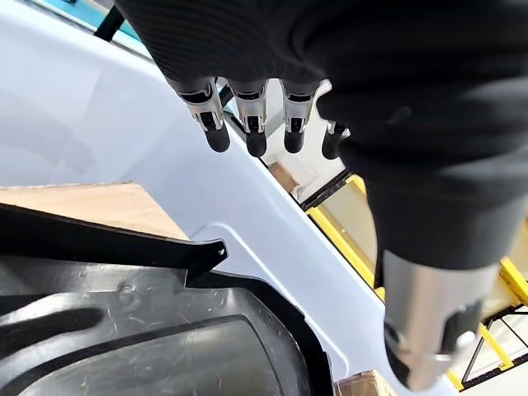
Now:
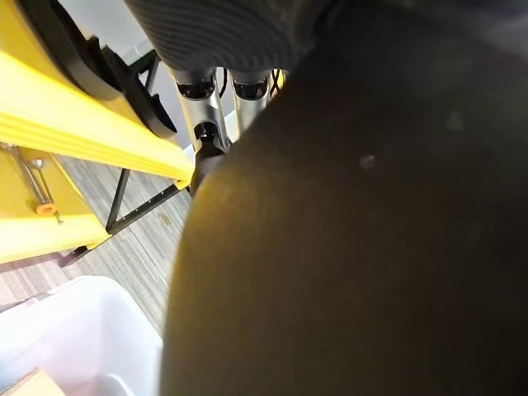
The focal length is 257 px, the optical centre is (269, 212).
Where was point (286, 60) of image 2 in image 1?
on the gripper
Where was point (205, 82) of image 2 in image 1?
on the gripper
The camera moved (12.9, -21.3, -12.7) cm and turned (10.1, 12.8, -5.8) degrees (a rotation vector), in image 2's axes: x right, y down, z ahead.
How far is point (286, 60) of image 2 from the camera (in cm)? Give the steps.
Match in image 1: it moves with the camera, so can't triangulate
Estimated depth ≈ 7.3 cm
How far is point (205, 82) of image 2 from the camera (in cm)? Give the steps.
Match in image 1: it moves with the camera, so can't triangulate
Estimated depth ≈ 10.3 cm
